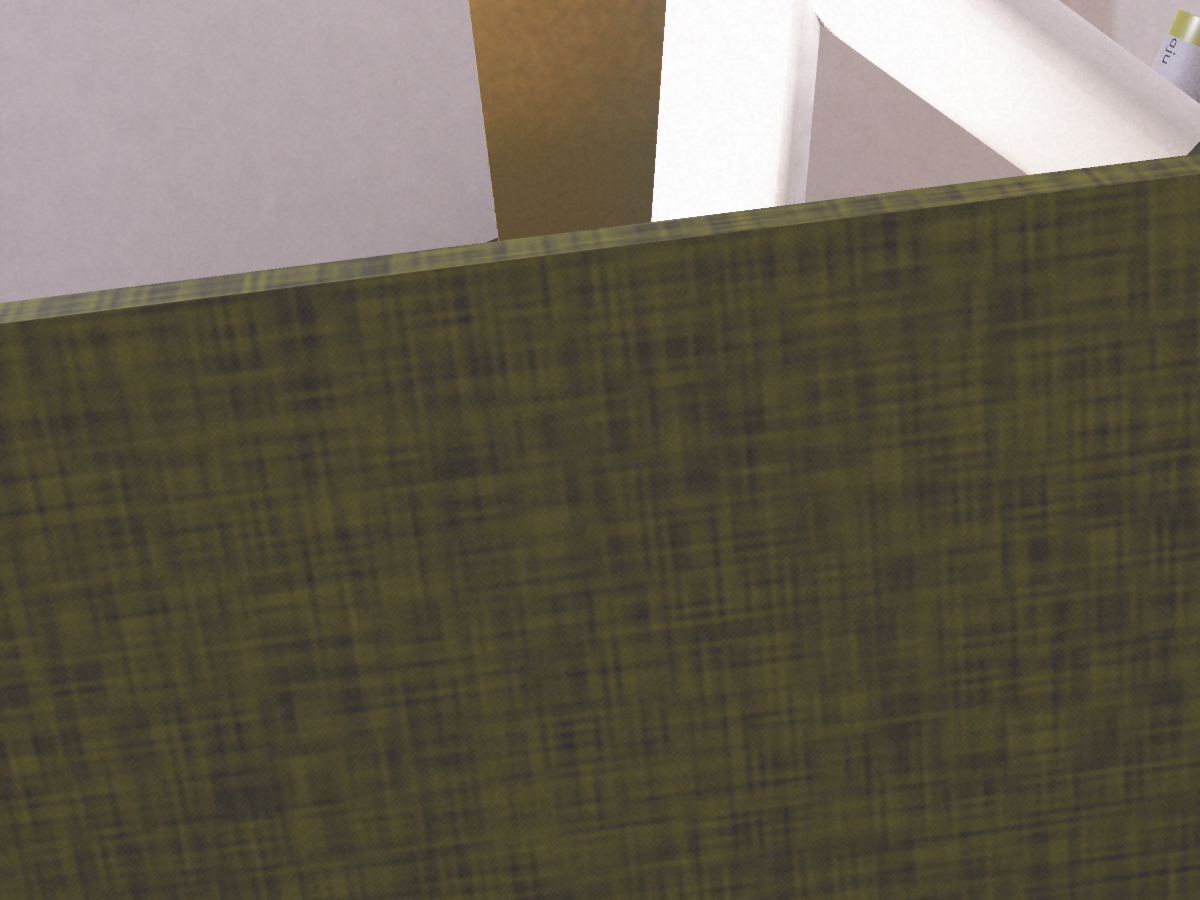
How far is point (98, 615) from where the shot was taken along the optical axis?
735mm

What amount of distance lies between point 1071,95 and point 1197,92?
0.850ft

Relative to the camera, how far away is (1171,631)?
0.773 m

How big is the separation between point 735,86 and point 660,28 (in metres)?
1.548

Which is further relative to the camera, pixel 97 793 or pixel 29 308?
pixel 97 793

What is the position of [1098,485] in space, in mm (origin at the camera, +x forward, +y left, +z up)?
(748, -165, -12)

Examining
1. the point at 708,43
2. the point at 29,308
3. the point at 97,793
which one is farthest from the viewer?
the point at 708,43

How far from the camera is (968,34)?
3.496ft

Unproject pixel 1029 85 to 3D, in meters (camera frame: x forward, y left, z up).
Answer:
(1.071, -0.204, 0.173)

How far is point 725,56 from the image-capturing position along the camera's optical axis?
107.4 centimetres

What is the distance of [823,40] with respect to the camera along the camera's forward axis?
13.793ft

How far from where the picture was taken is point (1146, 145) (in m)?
1.077

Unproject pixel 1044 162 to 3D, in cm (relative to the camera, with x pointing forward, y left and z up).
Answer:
(109.3, -21.6, 14.0)

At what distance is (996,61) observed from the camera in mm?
1069

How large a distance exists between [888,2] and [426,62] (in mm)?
3453

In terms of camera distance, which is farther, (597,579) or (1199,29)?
(1199,29)

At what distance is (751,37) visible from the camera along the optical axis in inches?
42.14

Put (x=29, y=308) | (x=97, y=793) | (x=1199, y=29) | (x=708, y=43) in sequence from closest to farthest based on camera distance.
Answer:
(x=29, y=308) → (x=97, y=793) → (x=708, y=43) → (x=1199, y=29)

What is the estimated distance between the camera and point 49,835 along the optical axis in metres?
0.766

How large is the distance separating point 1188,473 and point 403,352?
263mm

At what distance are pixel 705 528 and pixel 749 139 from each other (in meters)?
0.387

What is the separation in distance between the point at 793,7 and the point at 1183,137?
198mm

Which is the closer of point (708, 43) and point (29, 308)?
point (29, 308)
